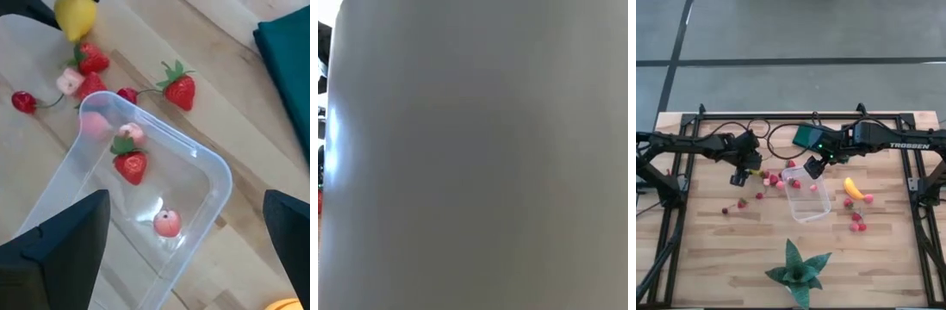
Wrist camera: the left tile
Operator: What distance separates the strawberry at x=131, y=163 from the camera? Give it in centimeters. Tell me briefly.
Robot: Close to 27.9 cm.
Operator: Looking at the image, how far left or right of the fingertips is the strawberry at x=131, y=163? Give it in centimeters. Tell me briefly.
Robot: Best guess: 4.8 cm to the left.
